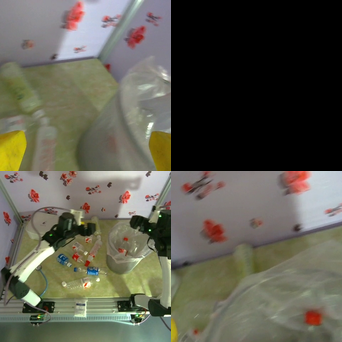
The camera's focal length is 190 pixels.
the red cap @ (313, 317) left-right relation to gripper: right
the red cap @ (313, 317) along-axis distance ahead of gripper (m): 0.194
